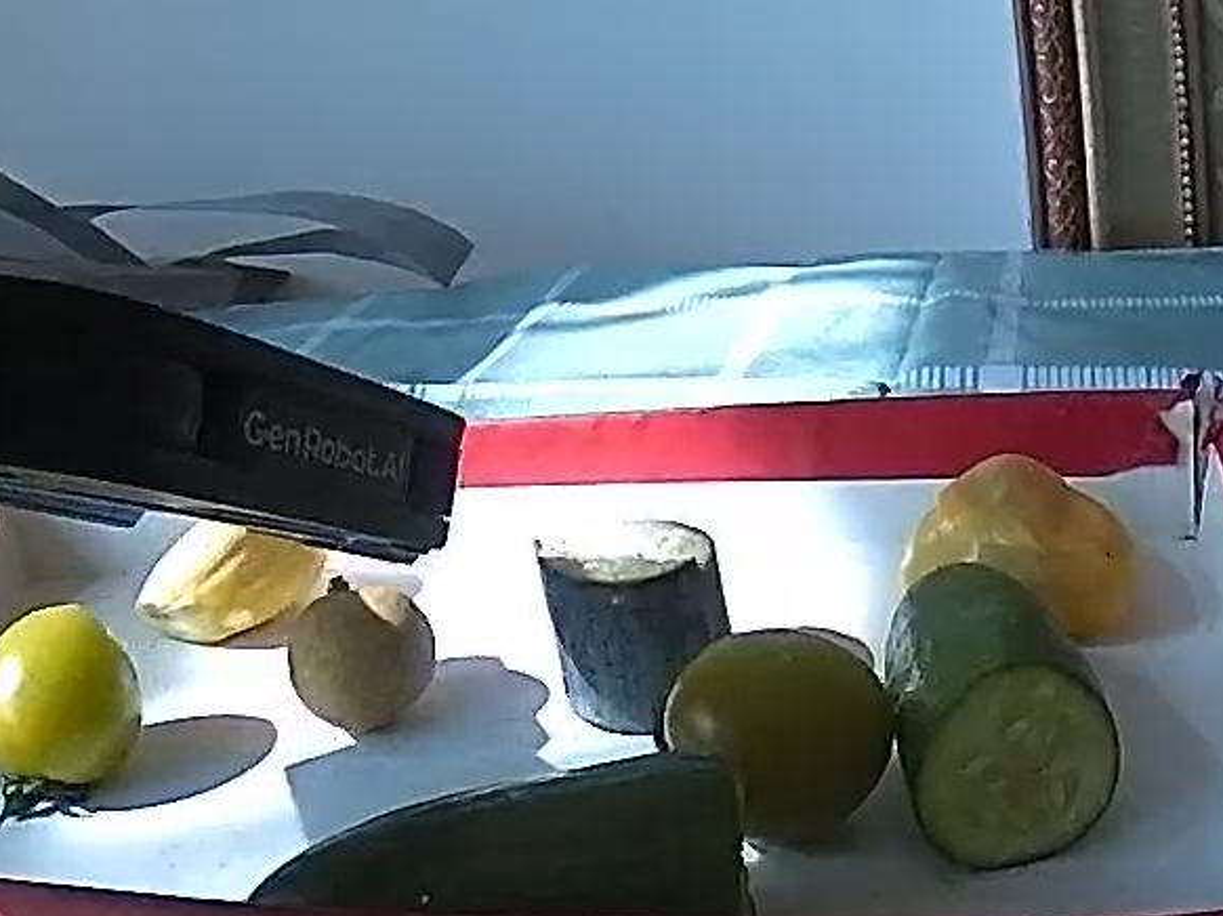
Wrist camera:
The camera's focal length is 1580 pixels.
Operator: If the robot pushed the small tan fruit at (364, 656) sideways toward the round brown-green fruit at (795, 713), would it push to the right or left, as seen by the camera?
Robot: right
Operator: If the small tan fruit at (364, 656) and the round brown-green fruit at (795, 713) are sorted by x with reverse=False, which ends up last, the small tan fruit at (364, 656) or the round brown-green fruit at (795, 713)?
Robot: the round brown-green fruit
